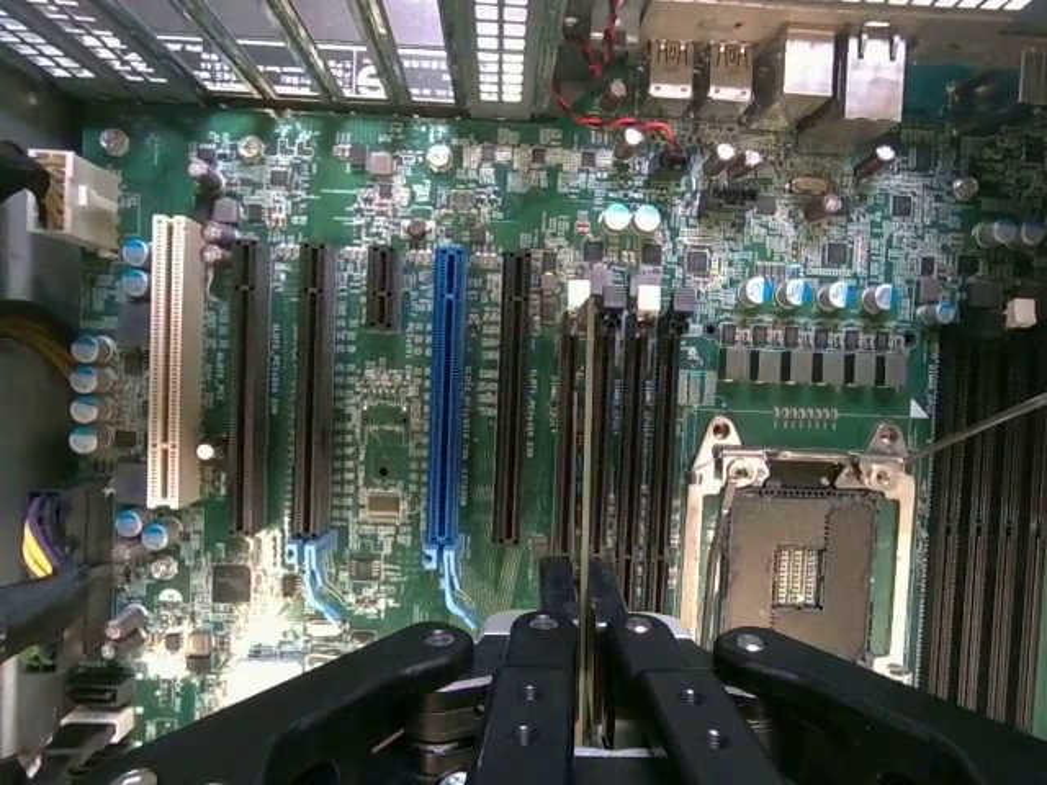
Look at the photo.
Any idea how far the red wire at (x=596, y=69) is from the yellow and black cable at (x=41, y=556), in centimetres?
19.3 centimeters
